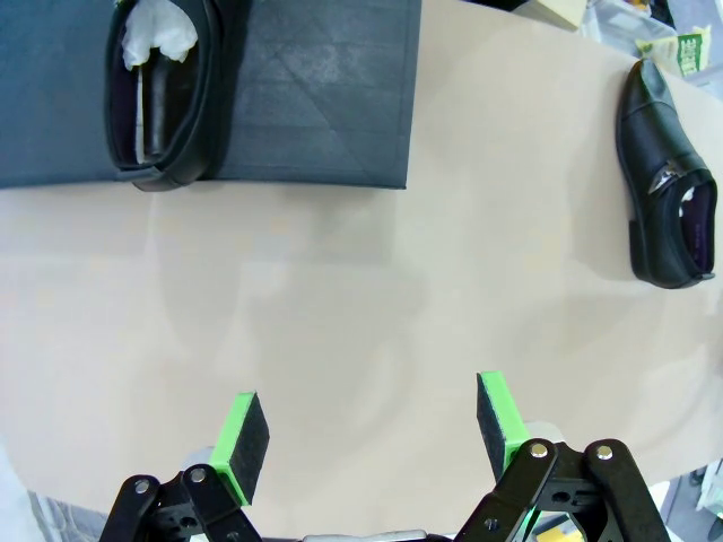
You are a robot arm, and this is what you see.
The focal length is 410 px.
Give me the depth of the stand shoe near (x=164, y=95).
23.8 cm, roughly.
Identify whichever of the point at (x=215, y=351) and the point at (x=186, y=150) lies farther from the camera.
The point at (x=215, y=351), it's more distant.
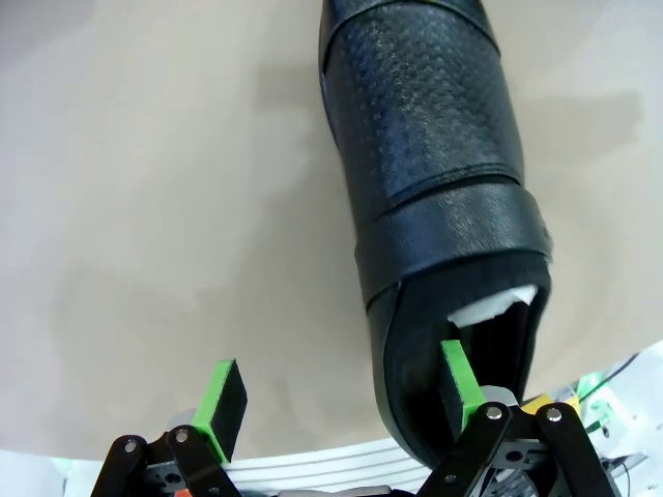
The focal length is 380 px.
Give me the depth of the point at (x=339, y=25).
13.5 cm, roughly.
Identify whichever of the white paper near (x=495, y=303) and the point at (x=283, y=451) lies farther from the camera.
The point at (x=283, y=451), it's more distant.
